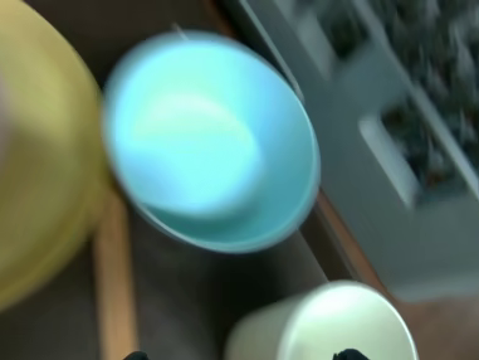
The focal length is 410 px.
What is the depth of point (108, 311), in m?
0.22
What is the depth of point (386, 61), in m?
0.21
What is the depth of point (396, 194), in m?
0.25
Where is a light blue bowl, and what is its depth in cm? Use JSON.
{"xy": [209, 134], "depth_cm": 26.3}
